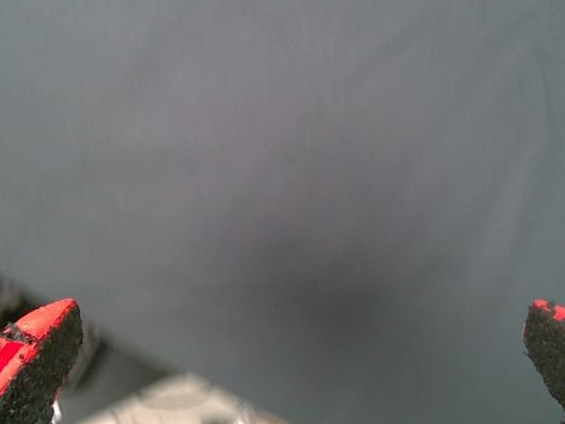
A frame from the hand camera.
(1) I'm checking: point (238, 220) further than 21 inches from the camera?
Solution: Nope
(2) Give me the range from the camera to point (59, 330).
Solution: Approx. 3.4 inches
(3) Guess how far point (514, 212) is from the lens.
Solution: Approx. 12.1 inches
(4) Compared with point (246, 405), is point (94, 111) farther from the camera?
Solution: Nope
